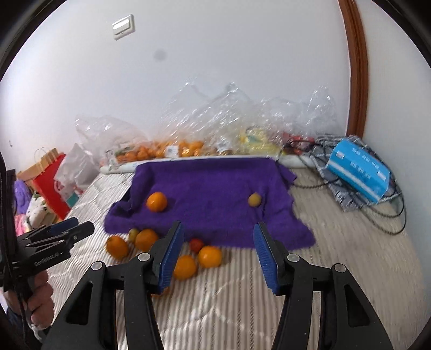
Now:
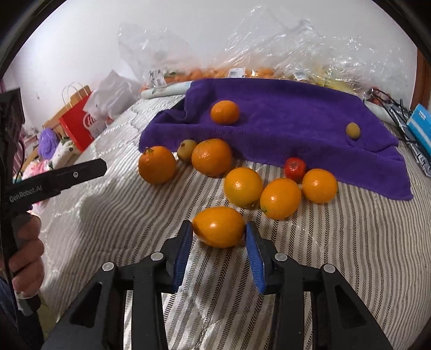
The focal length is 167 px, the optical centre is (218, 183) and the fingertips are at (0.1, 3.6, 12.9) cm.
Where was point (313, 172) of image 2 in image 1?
[203, 250]
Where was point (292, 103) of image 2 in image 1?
[212, 180]
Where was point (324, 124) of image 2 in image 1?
[233, 197]
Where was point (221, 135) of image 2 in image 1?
[151, 227]
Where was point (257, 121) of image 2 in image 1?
[180, 206]
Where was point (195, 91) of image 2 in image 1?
[138, 178]
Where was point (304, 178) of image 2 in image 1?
[199, 253]
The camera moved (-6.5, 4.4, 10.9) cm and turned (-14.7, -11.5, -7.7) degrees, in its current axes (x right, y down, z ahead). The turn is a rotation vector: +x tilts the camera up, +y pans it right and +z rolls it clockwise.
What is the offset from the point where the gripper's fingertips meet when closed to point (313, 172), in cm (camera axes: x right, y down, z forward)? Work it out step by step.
In image 1: (203, 250)
Lens distortion: too large to triangulate
Estimated depth: about 12.8 cm
Right of the camera: about 8.2 cm
Down from the camera: about -0.9 cm
Offset = (right, down, depth) - fingertips = (8.2, -0.9, 12.8) - (0.1, 3.6, 12.9) = (8.1, -4.5, -0.1) cm
Between the fingers? no
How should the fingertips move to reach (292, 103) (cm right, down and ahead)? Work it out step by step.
In image 1: (212, 180)
Lens distortion: too large to triangulate
Estimated depth: about 25.3 cm
Right of the camera: about 13.3 cm
Down from the camera: about -14.3 cm
Offset = (right, down, depth) - fingertips = (13.3, -14.3, 25.3) - (0.1, 3.6, 12.9) = (13.2, -17.9, 12.4) cm
Between the fingers? no
